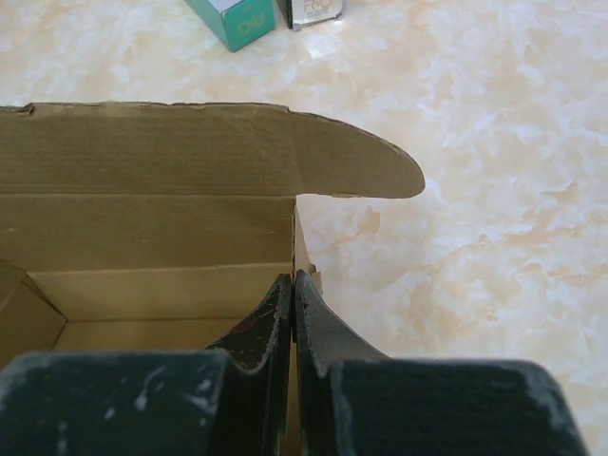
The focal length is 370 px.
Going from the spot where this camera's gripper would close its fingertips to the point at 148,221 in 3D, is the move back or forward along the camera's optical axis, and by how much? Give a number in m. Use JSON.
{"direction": "forward", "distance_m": 0.020}

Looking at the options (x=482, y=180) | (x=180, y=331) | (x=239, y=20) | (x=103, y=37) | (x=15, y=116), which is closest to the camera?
(x=15, y=116)

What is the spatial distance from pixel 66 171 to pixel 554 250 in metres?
0.284

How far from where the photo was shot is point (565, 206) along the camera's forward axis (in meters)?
0.260

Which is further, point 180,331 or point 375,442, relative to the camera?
point 180,331

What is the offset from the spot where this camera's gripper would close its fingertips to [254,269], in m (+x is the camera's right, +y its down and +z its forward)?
(-0.025, 0.002, 0.065)

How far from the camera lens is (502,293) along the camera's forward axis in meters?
0.243

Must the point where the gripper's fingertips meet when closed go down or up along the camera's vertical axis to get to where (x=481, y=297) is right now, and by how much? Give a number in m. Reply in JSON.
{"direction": "down", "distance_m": 0.024}

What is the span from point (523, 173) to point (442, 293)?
112mm

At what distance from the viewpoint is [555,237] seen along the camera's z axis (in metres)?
0.253

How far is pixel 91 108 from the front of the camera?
0.375ft

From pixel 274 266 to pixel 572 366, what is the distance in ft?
0.630

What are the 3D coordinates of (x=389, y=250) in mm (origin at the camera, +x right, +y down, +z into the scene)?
(59, 13, 258)

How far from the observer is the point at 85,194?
0.149 meters

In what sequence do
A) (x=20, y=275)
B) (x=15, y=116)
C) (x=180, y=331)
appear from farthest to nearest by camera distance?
(x=180, y=331), (x=20, y=275), (x=15, y=116)

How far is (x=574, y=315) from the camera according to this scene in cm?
23.5

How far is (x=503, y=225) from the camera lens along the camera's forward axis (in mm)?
258

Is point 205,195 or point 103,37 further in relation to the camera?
point 103,37

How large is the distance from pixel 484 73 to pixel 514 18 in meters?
0.070

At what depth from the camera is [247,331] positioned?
89 mm

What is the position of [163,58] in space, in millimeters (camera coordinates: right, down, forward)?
(-126, -156, 333)

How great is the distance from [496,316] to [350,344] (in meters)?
0.196

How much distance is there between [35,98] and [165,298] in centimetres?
24.0

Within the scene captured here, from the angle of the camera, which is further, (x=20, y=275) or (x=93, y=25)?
(x=93, y=25)

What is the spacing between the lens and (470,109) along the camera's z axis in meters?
0.293

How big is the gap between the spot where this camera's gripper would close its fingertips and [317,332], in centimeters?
6.1

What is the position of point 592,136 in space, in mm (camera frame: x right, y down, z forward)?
(218, -72, 278)
